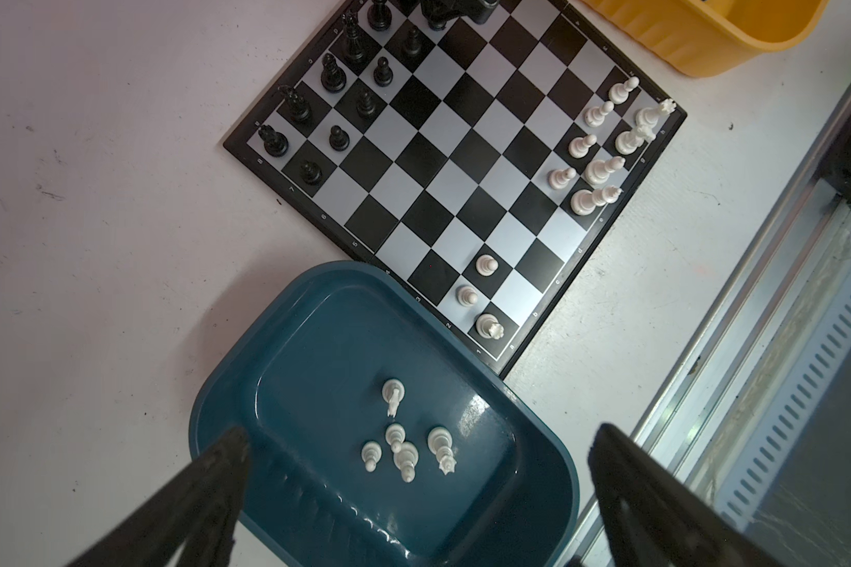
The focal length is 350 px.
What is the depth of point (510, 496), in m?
0.28
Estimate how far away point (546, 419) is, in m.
0.30
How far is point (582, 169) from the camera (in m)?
0.30
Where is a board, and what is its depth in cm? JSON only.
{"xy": [433, 193], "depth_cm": 28.4}
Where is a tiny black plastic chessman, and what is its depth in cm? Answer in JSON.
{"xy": [334, 77], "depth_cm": 27.1}
